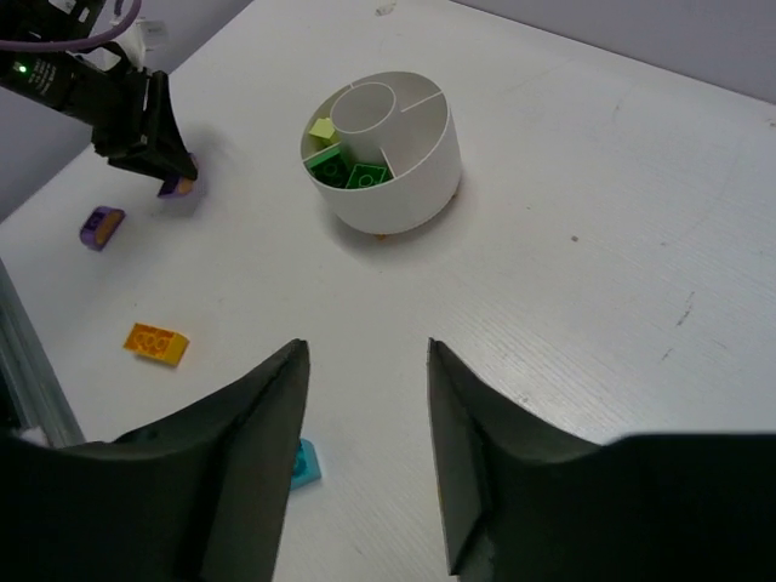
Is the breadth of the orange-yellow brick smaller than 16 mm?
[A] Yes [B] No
B
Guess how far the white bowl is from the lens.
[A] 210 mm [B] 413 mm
B
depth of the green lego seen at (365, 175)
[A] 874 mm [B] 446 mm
B
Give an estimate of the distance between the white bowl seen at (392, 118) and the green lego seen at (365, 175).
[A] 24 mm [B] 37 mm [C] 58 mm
C
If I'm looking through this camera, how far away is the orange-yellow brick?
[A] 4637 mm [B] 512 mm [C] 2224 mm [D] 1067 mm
B
